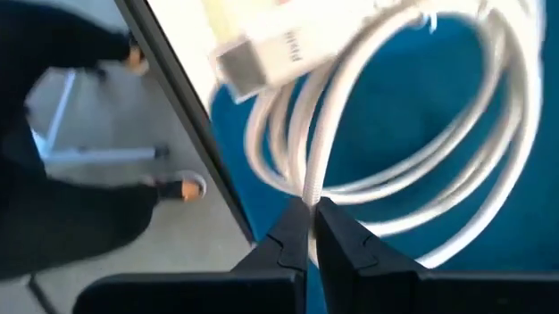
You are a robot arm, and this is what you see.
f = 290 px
How far away from the viewer does pixel column 383, row 104 sit in mm? Roughly is fine. Return JSON.
Answer:
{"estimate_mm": 194}
Camera distance of pixel column 158, row 55 in mm? Roughly is fine. Return JSON.
Answer:
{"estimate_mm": 224}
How far away does pixel column 149, row 42 sit from the point where this was shot in mm? Roughly is fine. Return JSON.
Answer:
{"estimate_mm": 223}
Depth comparison between pixel column 539, row 255 and pixel column 513, row 26: which is farther? Return JSON.
Answer:
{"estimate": "pixel column 539, row 255"}
